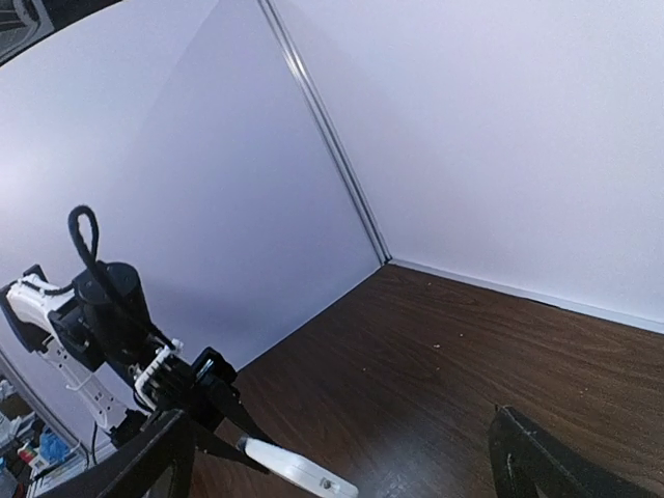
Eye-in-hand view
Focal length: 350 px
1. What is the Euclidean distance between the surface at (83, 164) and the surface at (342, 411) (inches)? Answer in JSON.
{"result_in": 28.8}
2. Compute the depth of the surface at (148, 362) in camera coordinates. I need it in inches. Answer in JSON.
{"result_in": 11.2}
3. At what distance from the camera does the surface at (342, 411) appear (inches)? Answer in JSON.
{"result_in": 21.8}
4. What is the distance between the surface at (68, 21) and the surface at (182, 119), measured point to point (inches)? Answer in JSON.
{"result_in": 18.7}
